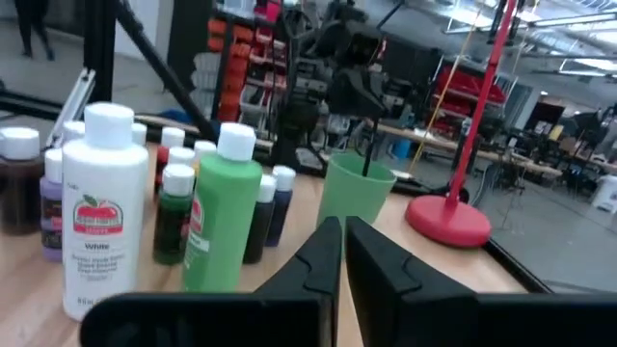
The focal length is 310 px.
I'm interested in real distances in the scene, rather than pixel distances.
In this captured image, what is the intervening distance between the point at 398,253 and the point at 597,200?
255.68 inches

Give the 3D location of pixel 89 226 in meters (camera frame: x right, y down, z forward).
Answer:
(-0.145, 0.033, 0.203)

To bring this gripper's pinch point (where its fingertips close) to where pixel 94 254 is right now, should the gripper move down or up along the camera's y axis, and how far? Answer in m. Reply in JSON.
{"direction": "down", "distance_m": 0.036}

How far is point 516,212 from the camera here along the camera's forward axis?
370.7 centimetres

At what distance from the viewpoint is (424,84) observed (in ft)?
15.175

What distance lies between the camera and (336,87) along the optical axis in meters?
0.402

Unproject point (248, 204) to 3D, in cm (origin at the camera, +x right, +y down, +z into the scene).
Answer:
(-4.8, 2.3, 24.4)

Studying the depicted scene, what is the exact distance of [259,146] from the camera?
67.9 centimetres

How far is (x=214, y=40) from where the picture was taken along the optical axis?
7.969ft

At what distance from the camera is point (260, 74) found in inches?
84.07

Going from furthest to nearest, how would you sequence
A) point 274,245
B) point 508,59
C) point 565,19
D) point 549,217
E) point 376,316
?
point 508,59
point 565,19
point 549,217
point 274,245
point 376,316

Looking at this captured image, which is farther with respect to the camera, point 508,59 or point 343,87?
point 508,59

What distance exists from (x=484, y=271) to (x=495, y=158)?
7.509ft

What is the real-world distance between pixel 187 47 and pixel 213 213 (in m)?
3.933

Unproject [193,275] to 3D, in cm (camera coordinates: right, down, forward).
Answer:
(-9.6, 8.2, 25.8)

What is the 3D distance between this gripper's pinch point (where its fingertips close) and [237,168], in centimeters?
14.0

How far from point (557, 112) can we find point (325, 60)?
17.625ft

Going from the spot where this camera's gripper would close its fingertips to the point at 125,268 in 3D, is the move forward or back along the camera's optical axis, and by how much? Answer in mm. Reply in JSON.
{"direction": "forward", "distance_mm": 123}

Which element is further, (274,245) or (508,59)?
(508,59)

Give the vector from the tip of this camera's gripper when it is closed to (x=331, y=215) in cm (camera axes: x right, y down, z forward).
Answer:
(1.6, 3.0, 27.4)

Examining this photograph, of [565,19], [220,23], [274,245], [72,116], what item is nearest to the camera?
[274,245]

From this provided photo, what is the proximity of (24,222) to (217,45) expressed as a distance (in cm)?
242.9

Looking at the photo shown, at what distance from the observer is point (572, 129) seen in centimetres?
467.5

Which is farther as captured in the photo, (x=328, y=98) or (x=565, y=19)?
(x=565, y=19)

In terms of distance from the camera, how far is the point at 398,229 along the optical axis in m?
0.535

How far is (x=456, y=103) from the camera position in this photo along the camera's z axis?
183.95 inches

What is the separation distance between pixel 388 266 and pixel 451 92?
16.753 feet
